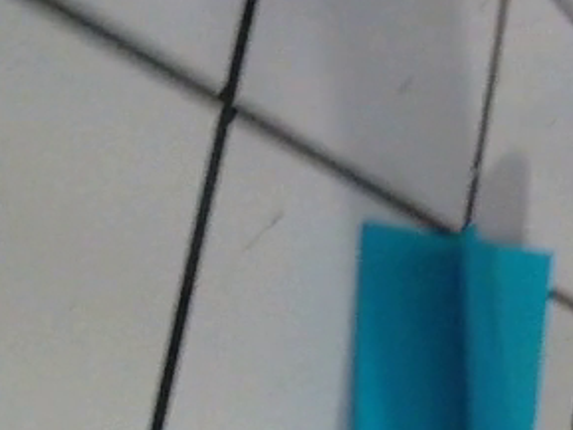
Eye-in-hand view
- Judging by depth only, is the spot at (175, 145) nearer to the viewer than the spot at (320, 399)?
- Yes
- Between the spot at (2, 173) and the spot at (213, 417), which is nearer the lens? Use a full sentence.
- The nearer to the camera, of the spot at (213, 417) and the spot at (2, 173), is the spot at (2, 173).
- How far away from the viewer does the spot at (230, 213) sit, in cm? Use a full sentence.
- From the viewpoint of this photo, the spot at (230, 213) is 16.7 cm away.
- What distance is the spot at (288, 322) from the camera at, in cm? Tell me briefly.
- The scene depth at the spot at (288, 322) is 17.9 cm.
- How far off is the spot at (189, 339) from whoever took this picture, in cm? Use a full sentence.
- Looking through the camera, the spot at (189, 339) is about 15.7 cm away.
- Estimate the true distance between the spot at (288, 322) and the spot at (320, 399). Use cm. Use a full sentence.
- Measured in 3D, the distance from the spot at (288, 322) to the spot at (320, 399) is 2.3 cm.
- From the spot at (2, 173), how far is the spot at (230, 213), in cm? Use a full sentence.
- The spot at (2, 173) and the spot at (230, 213) sit about 5.1 cm from each other.
